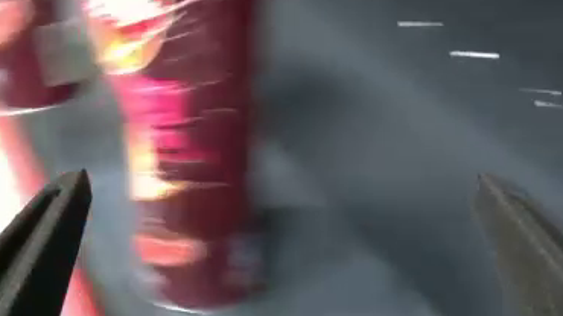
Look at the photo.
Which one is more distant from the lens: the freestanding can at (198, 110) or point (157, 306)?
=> point (157, 306)
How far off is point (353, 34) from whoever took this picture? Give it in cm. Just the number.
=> 46
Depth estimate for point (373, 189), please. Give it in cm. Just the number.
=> 33
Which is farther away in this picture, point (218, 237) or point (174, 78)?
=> point (218, 237)
